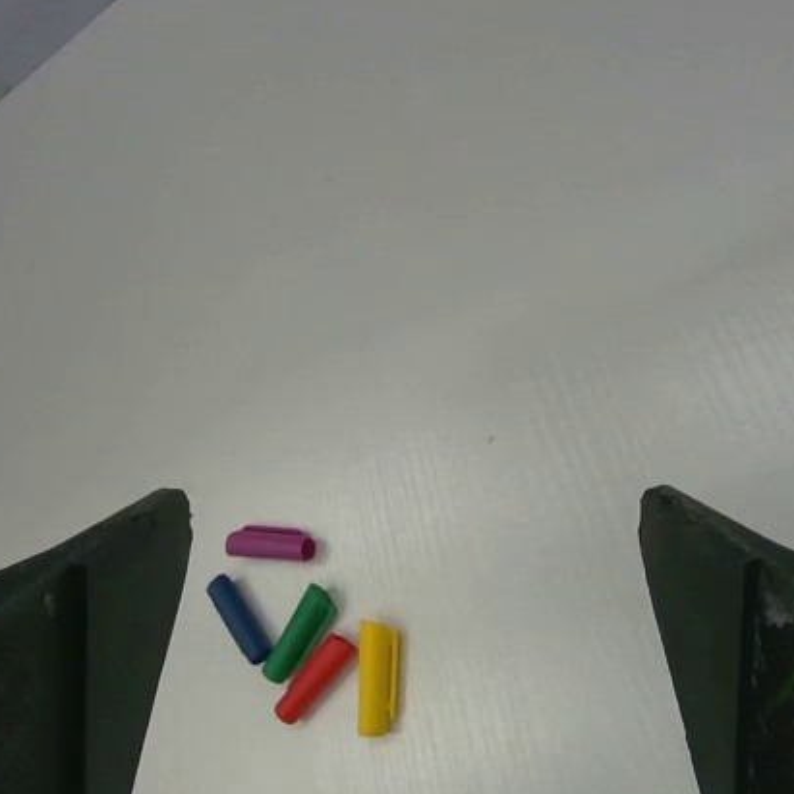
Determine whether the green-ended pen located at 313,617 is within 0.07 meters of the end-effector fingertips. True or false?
False.
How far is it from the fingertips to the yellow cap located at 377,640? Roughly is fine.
15 centimeters.
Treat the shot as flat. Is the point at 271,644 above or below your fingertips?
Below.
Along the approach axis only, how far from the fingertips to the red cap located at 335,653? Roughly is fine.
3 centimeters.
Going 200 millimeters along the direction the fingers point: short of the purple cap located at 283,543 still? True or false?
False.
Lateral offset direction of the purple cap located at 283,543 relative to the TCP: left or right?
Left.
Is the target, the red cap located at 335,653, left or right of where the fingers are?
Left.
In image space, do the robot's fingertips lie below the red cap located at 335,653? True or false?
False.
